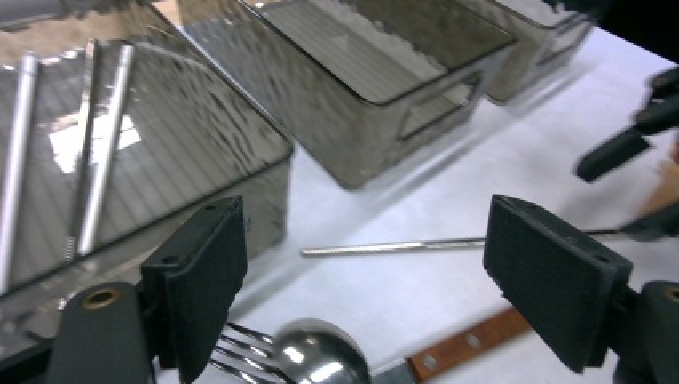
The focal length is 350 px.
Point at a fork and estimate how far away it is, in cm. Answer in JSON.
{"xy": [245, 351], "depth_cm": 16.9}
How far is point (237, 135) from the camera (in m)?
0.202
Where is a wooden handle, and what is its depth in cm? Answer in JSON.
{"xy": [465, 346], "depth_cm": 17.7}
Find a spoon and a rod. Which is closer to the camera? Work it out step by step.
Spoon: at (319, 357), depth: about 16.4 cm
Rod: at (18, 152), depth: about 22.0 cm
Comparison: 16.4 < 22.0
Closer: spoon
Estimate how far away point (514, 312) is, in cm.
19.2
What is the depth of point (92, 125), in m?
0.244
